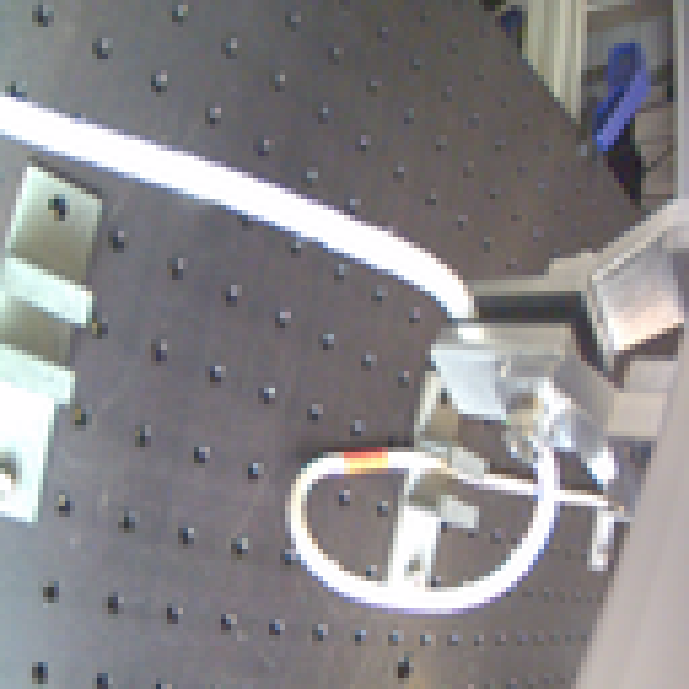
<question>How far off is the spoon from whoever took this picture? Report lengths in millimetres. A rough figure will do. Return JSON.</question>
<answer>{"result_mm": null}</answer>
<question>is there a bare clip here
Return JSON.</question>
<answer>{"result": true}</answer>
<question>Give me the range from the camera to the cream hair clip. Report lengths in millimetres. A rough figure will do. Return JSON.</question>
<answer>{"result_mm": null}</answer>
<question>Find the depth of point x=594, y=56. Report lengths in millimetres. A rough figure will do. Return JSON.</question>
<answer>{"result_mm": 1042}</answer>
